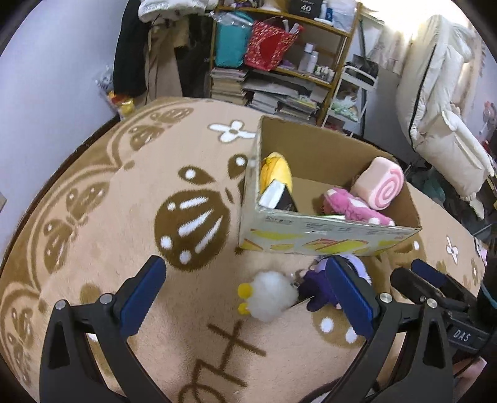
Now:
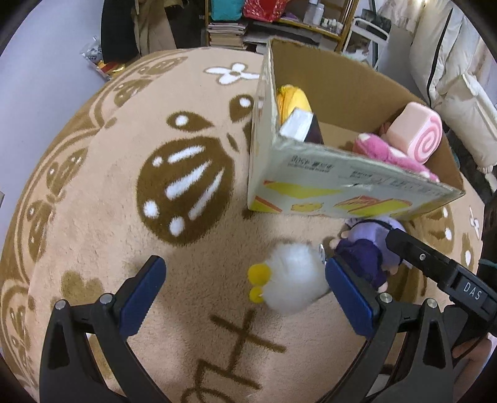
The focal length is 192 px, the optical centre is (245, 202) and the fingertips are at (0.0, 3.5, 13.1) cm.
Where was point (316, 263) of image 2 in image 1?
[288, 285]
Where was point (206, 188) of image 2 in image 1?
[208, 230]
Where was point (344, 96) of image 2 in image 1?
[319, 157]
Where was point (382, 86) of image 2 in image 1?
[351, 147]
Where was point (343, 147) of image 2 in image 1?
[316, 200]
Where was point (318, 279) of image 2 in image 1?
[286, 296]
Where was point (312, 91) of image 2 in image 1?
[293, 156]
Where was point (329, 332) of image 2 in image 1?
[302, 342]
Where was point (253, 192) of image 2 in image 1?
[243, 235]
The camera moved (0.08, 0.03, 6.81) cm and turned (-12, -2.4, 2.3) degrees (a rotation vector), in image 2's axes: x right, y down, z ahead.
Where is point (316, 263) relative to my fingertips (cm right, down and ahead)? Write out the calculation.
Same point in image 1: (288, 285)
Lens distortion: too large to triangulate
Estimated depth ≈ 12.7 cm
Right of the camera ≈ 5.1 cm
Down from the camera ≈ 4.4 cm
From the fingertips = (right, down, depth) - fingertips = (5.1, 4.4, 12.7) - (0.0, 3.5, 13.1) = (5.1, 0.9, -0.4) cm
Is that point where the fingertips would close? no
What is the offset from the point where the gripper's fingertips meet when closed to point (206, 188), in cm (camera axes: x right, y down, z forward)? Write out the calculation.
Same point in image 1: (208, 230)
Lens distortion: small
Corrected for the turn = (208, 230) rotated by (12, 2.4, -2.3) degrees = (217, 191)
Shift in x = 217 - 206 = 11 px
Pixels from centre = 217 - 245 = -28 px
Depth = (focal length · move right - pixels from centre · move ahead) / shift = (192 · 0.08 - (-28) · 6.81) / 11 = (15.36 - (-190.68)) / 11 = 206.04 / 11 = 18.7 cm
Right of the camera = (x - centre x) · depth / focal length = (206 - 245) · 18.7 / 192 = -3.8 cm
Down from the camera = (y - centre y) · depth / focal length = (188 - 202) · 18.7 / 192 = -1.4 cm
From the fingertips = (right, down, depth) - fingertips = (-3.8, -1.4, 18.7) - (0.0, 3.5, 13.1) = (-3.8, -4.9, 5.6) cm
Is that point where the fingertips would close? no
